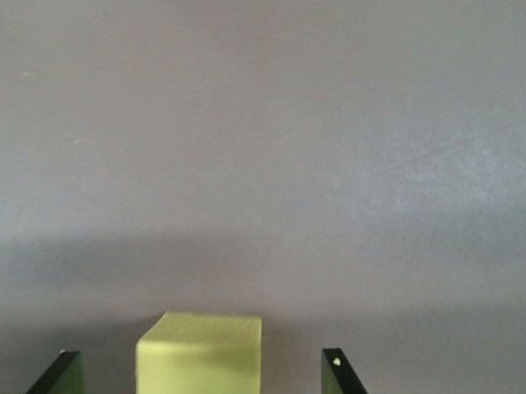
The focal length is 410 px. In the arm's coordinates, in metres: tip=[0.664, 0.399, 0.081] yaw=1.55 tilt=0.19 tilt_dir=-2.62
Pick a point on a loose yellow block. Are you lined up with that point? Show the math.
Loose yellow block: pixel (198, 383)
Going straight down, the gripper lands at: (220, 322)
Error right in the picture ≈ -0.008 m
Error up in the picture ≈ -0.022 m
Picture right, in the arm's axes = (cos(yaw), sin(yaw)) = (cos(1.55), sin(1.55)) = (0.021, 1.000)
Picture up, in the arm's axes = (-sin(yaw), cos(yaw)) = (-1.000, 0.021)
Move = error right * picture right + error up * picture up = -0.008 * (0.021, 1.000) + (-0.022) * (-1.000, 0.021) = (0.022, -0.008) m
New position = tip + move = (0.664, 0.399) + (0.022, -0.008) = (0.686, 0.391) m
Distance to move = sqrt(0.022^2 + (-0.008)^2) = 0.023 m
Lined up (within 0.02 m)? 0.023 >= 0.02, so no
